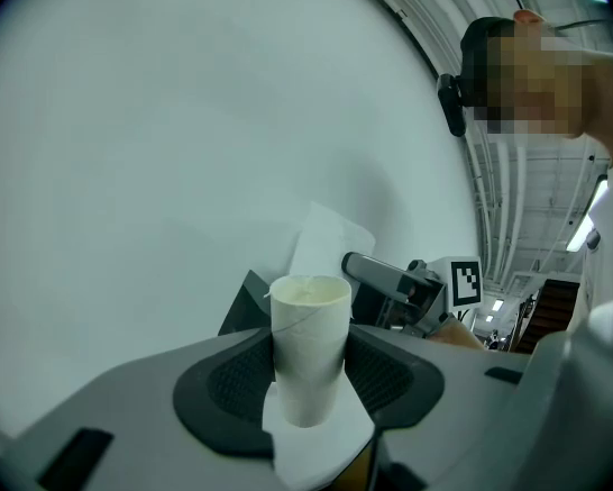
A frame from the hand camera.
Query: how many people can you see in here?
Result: there's one person, over at the right side.
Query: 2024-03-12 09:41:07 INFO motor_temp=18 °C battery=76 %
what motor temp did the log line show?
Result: the motor temp was 18 °C.
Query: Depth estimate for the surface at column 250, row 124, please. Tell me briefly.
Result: 18.9cm, roughly.
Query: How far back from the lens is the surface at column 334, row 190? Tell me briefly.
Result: 27.0cm from the camera.
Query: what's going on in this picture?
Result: a dark-fingered gripper is holding a pale cylinder near a white surface, with another mechanical arm carrying a black-and-white square marker beside it and a person with a blurred face at the upper right.
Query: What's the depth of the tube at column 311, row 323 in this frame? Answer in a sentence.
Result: Its depth is about 7.2cm.
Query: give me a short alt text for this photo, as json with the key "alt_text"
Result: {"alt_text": "wrist camera view of a gripper holding a white cylindrical object in front of a pale wall"}
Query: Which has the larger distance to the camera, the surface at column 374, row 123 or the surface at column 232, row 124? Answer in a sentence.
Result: The farther one is the surface at column 374, row 123.
